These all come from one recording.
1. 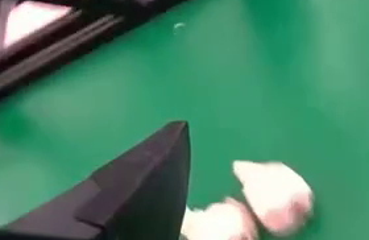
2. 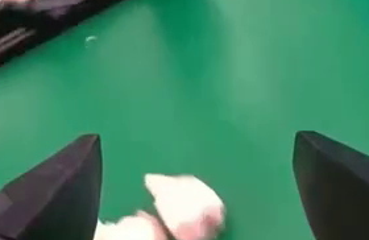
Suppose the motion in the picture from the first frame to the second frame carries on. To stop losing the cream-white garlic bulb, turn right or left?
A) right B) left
B
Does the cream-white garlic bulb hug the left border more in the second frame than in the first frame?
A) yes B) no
A
